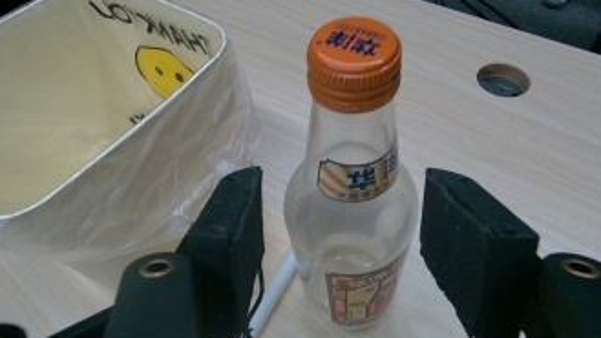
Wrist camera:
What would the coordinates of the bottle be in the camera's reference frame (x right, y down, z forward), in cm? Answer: (1.5, 0.9, 14.6)
